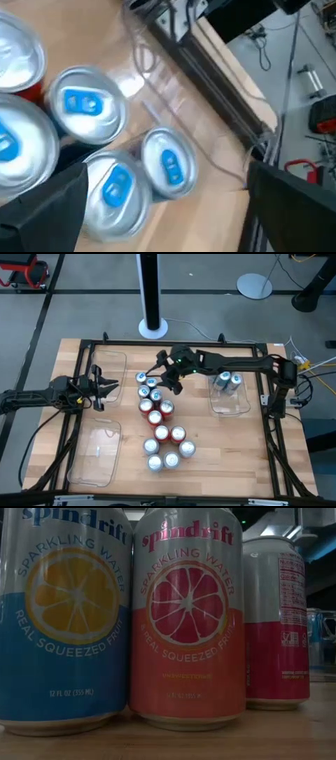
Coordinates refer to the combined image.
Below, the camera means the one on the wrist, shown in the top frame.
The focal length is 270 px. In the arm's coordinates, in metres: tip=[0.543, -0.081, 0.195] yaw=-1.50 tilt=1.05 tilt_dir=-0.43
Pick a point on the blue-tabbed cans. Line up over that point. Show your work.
Blue-tabbed cans: at (117, 187)
Going straight down, the gripper lands at: (93, 205)
Offset right in the image: about 0.014 m
Offset up in the image: about 0.012 m
Image right, in the arm's axes = (cos(yaw), sin(yaw)) = (cos(-1.50), sin(-1.50)) = (0.071, -0.997)
Image up, in the arm's axes = (-sin(yaw), cos(yaw)) = (0.997, 0.071)
Move = offset right * image right + offset up * image up = 0.014 * (0.071, -0.997) + 0.012 * (0.997, 0.071) = (0.013, -0.013) m
Target = tip + move = (0.543, -0.081) + (0.013, -0.013) = (0.556, -0.094) m
Distance to move = sqrt(0.013^2 + (-0.013)^2) = 0.018 m
Lined up before the move (within 0.02 m)? 0.018 < 0.02, so yes
